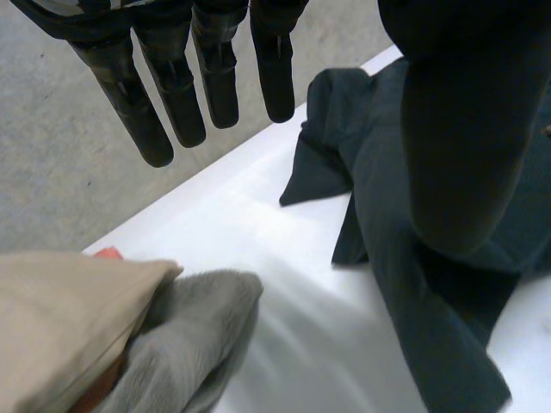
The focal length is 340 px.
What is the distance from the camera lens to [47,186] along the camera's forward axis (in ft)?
2.015

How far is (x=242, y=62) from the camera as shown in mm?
737

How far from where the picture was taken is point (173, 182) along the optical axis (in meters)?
0.722

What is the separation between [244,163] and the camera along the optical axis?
628 mm

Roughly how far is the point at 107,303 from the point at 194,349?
0.279 feet

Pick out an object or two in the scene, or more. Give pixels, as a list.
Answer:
- navy cloth (405, 258)

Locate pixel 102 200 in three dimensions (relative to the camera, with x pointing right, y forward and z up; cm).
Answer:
(-34.3, 66.2, 1.8)

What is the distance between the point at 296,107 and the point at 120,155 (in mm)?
414

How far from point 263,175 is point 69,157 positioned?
1.240 ft

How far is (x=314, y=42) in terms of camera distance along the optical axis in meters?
0.811

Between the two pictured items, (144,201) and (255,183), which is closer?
(255,183)

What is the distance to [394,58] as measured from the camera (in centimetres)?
78.9

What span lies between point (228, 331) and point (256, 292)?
4.6 cm

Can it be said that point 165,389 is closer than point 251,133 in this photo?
Yes

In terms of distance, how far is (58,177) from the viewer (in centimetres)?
61.9

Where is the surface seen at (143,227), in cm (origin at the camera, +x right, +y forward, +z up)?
(-23.5, 59.6, -3.2)

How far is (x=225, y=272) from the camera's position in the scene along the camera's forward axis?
0.945 feet

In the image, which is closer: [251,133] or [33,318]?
[33,318]
